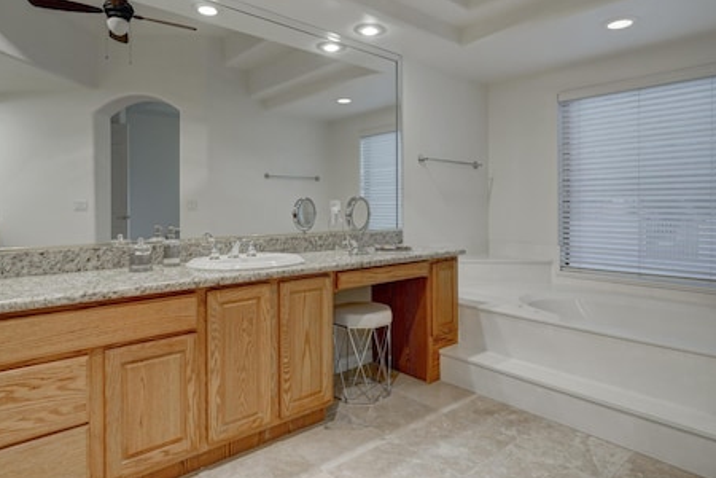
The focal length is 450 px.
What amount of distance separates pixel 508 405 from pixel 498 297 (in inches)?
33.4

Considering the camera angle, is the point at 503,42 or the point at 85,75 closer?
the point at 85,75

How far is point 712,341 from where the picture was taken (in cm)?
256

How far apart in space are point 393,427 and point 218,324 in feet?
3.46

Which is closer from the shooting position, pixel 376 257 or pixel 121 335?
pixel 121 335

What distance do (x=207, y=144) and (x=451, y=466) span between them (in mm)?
1969

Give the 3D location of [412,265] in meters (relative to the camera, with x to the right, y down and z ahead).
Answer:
(0.33, 0.15, 2.68)

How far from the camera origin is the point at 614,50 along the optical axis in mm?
3011

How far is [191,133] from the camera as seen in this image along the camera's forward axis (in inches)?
94.4

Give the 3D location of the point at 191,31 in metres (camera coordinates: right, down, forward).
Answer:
(-0.86, -1.08, 2.28)

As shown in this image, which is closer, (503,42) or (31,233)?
(31,233)

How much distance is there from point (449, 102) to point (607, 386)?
230 centimetres

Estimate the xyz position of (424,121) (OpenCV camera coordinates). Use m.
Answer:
(0.51, -0.91, 3.39)

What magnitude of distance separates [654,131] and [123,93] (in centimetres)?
333

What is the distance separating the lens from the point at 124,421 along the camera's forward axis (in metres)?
1.68

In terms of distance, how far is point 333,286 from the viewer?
2.27 m

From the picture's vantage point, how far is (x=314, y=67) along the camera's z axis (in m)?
2.78

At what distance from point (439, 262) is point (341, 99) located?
4.11 feet

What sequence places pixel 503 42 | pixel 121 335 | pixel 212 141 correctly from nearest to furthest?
pixel 121 335 < pixel 212 141 < pixel 503 42

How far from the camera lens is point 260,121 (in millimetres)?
2617

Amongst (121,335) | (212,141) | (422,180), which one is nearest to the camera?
(121,335)

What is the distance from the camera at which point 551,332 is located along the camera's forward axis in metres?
2.58

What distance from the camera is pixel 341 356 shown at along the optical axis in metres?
3.07
